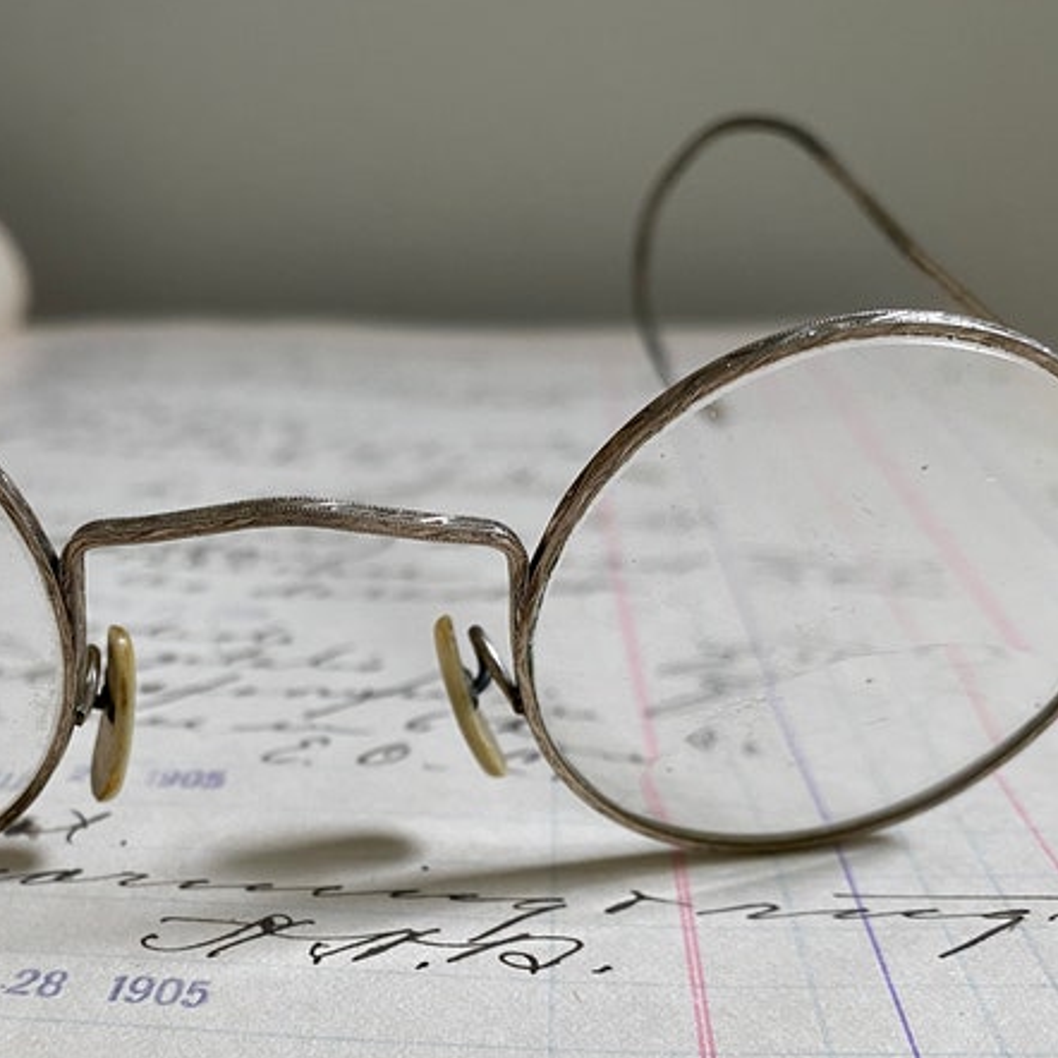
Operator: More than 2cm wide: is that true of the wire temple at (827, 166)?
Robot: yes
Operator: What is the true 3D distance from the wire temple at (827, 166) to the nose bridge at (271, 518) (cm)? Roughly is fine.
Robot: 12cm
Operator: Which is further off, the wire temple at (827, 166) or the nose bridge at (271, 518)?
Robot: the wire temple
